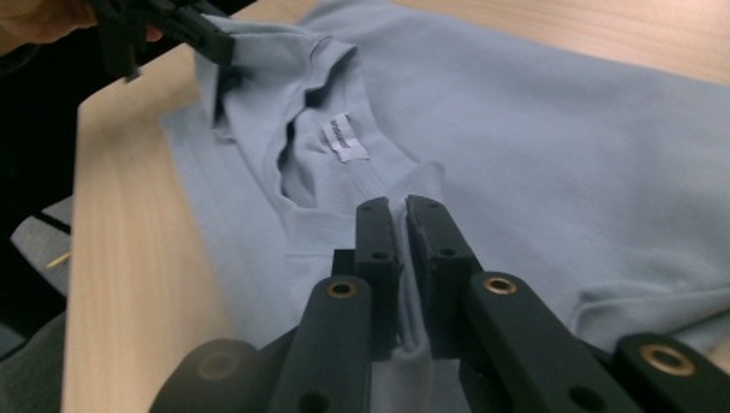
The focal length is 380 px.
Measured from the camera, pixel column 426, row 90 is 0.240 meters away.
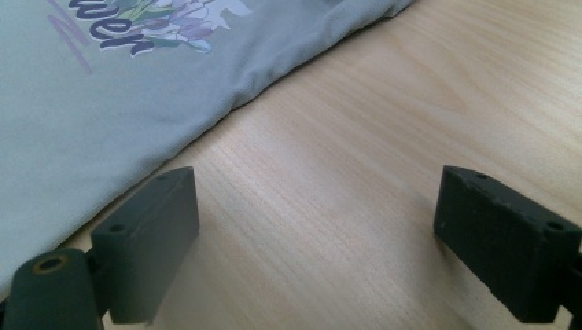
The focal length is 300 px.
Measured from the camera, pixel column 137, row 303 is 0.062 meters away.
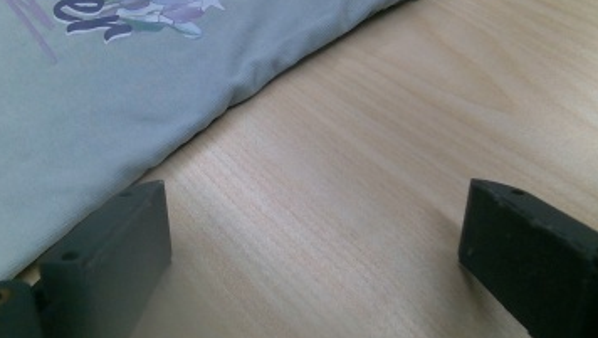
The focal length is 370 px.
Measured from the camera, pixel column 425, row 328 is 0.093 meters away.
